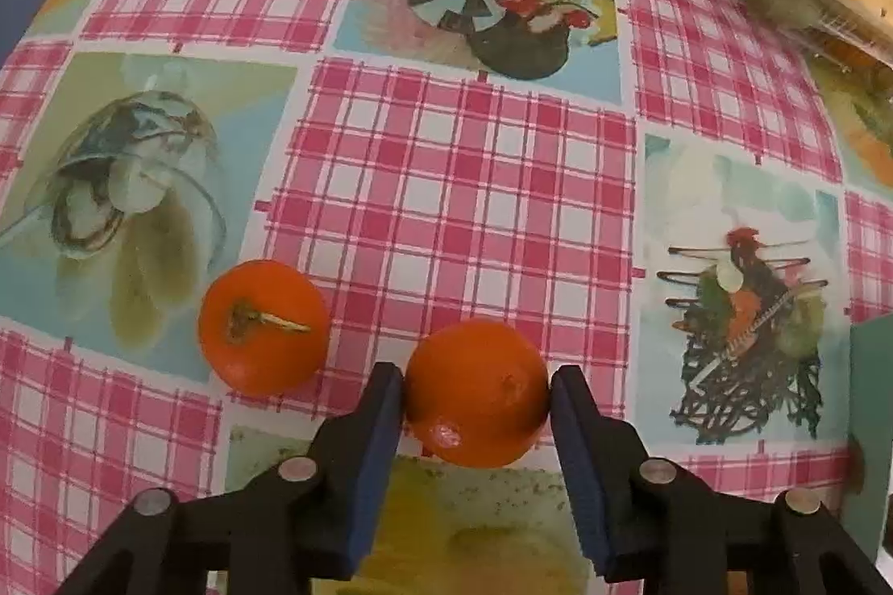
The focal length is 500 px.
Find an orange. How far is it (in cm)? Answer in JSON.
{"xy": [478, 393], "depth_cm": 11.2}
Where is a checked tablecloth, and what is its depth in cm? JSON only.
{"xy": [455, 179], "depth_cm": 16.2}
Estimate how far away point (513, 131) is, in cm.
17.2
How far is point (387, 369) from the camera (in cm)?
11.3
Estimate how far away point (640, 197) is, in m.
0.173
